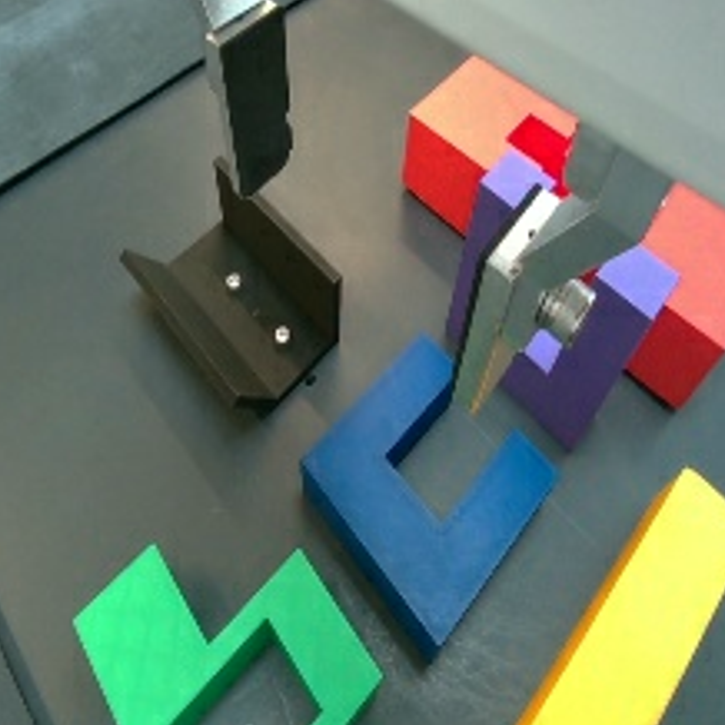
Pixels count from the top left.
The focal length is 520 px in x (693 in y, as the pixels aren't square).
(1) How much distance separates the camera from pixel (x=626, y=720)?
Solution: About 22.8 cm.
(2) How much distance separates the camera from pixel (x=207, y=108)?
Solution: About 45.7 cm.
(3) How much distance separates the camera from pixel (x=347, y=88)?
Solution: About 48.0 cm.
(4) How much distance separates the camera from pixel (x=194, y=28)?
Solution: About 47.7 cm.
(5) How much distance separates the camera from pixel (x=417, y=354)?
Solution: About 31.4 cm.
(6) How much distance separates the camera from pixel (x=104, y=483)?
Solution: About 29.7 cm.
